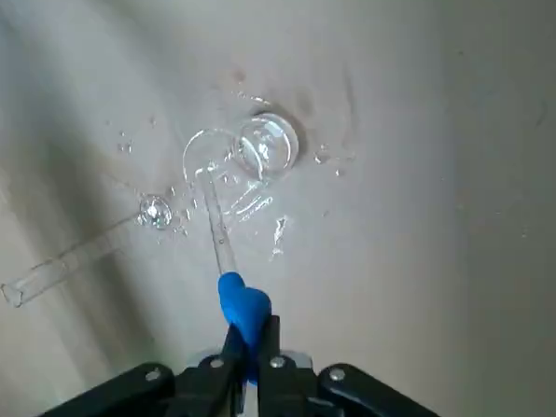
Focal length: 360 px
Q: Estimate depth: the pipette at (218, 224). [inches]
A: It's 21.7 inches away.
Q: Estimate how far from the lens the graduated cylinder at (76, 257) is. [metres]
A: It's about 0.445 metres away.
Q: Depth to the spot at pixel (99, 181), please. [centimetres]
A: Depth: 61.7 centimetres.
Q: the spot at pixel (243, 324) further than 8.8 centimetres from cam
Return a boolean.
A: true
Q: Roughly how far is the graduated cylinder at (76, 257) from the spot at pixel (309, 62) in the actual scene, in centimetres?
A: Close to 36.8 centimetres.
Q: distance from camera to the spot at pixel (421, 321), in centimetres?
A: 48.0 centimetres, roughly.
